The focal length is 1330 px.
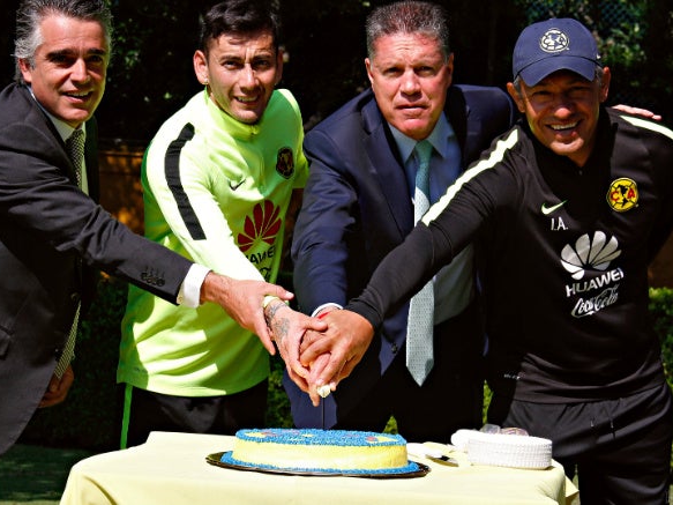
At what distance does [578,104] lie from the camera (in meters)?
4.07

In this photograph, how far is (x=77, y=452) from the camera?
30.9 ft

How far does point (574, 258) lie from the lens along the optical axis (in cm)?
408

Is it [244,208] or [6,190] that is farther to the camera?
[244,208]

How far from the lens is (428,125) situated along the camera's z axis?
4494 mm

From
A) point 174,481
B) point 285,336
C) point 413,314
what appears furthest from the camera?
point 413,314

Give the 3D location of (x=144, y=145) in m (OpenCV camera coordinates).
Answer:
(-1.90, -1.07, 13.11)

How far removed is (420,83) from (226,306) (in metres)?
1.09

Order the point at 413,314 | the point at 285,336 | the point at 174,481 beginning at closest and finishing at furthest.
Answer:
the point at 174,481, the point at 285,336, the point at 413,314

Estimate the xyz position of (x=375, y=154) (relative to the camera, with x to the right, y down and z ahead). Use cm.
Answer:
(13, -33, 447)

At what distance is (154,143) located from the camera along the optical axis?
15.2ft

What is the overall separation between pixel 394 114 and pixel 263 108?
0.53 metres

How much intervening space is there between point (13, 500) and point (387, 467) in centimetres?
493

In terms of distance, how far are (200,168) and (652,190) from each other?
1498 millimetres

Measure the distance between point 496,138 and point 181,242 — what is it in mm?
1103

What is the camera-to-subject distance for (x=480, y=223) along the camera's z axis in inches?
161

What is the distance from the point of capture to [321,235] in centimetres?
433

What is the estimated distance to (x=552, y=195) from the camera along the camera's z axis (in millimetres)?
4108

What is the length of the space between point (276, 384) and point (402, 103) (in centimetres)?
498

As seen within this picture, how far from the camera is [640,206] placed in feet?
13.6

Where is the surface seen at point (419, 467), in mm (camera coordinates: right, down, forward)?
(205, 529, 3270)

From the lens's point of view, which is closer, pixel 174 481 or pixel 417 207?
pixel 174 481
